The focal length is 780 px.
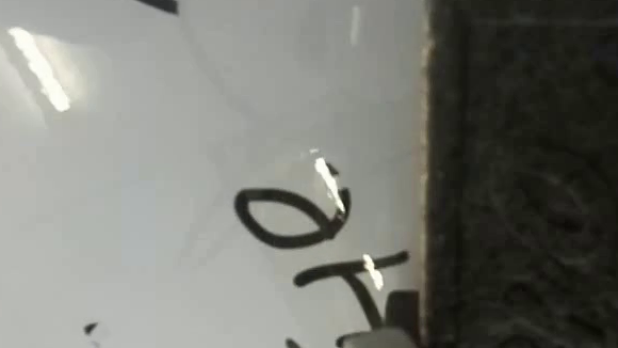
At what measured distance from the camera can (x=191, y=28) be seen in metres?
0.16

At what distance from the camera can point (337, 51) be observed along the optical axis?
158 mm

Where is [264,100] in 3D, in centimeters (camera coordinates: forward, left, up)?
(16.5, 0.9, 1.5)

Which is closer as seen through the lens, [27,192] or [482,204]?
[482,204]

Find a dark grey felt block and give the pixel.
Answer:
[581,149]

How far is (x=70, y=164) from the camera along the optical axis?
18.0 cm

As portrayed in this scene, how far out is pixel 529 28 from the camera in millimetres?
117

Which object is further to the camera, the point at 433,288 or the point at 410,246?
the point at 410,246

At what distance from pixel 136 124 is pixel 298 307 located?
0.176 ft

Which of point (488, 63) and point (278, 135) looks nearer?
point (488, 63)

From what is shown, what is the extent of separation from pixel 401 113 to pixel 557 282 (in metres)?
0.05

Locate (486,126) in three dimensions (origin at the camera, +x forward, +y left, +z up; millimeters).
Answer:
(122, -28, 8)

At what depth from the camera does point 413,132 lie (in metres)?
0.16

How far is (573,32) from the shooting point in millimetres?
116

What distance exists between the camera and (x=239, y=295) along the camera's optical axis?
0.18 m

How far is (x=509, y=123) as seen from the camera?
122 mm

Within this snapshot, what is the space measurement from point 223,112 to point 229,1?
0.02 meters

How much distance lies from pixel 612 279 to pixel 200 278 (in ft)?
0.31
